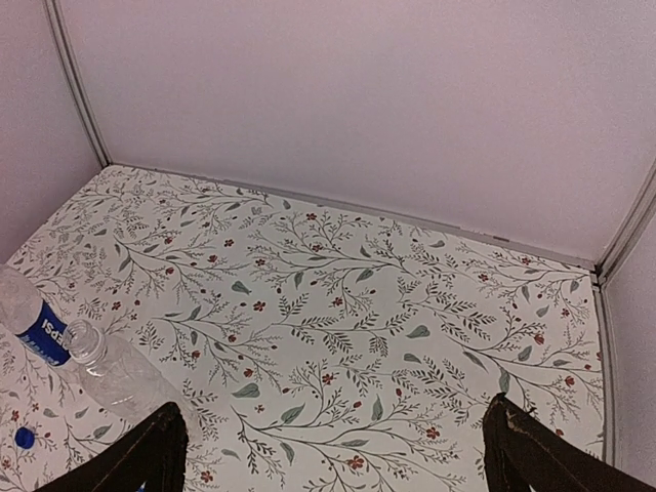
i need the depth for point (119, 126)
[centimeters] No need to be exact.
71
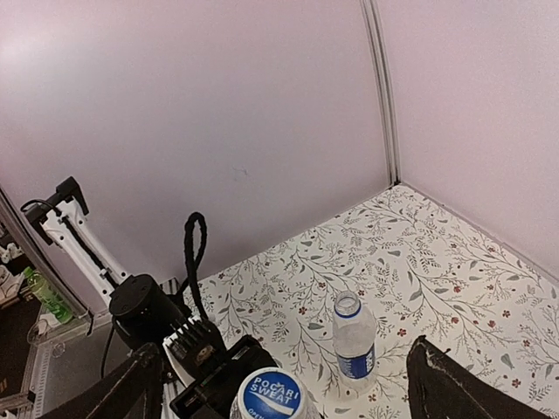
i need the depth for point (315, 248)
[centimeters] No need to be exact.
74
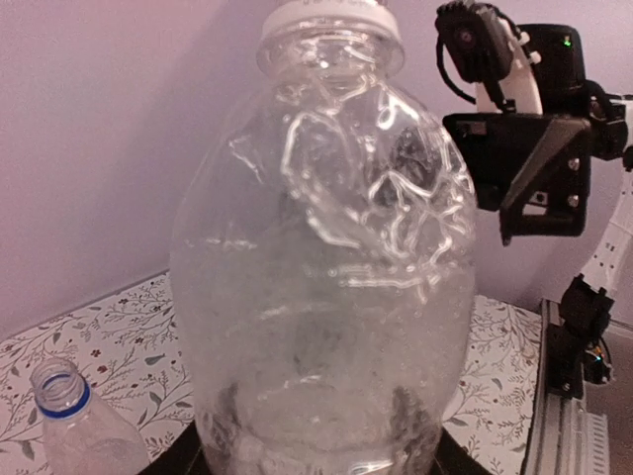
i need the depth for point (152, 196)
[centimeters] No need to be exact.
63
